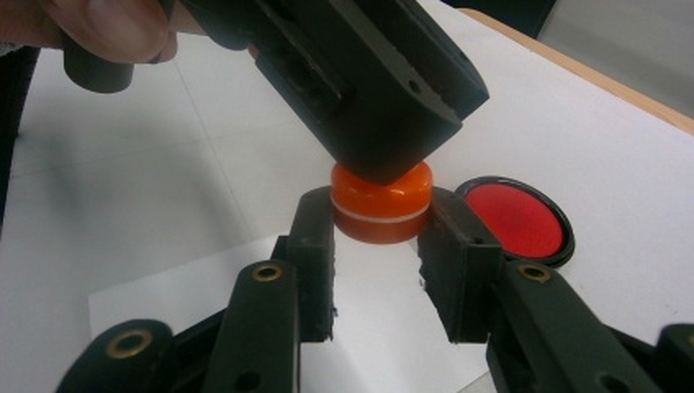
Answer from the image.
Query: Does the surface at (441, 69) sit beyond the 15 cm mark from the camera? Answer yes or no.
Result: no
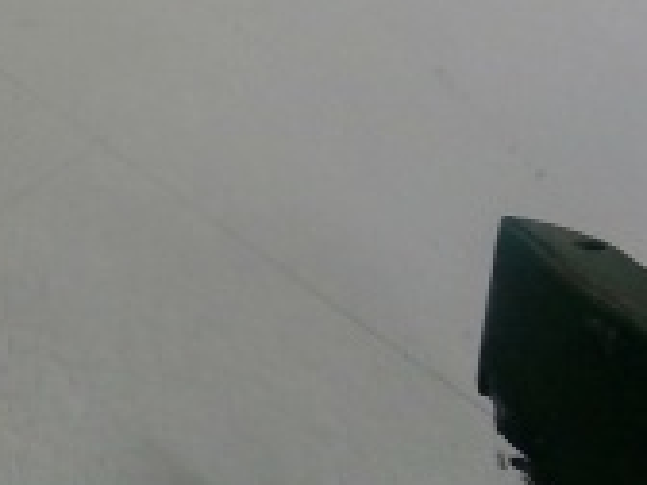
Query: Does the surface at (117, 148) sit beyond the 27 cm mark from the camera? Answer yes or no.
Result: no
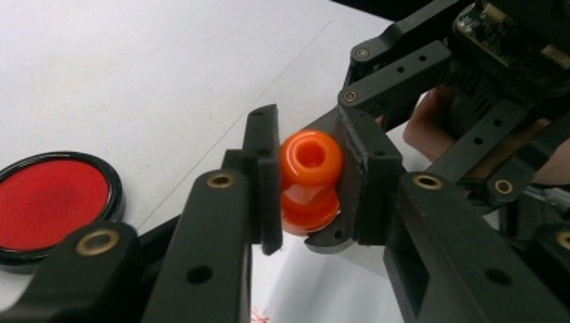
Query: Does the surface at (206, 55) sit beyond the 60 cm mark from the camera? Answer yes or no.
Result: no
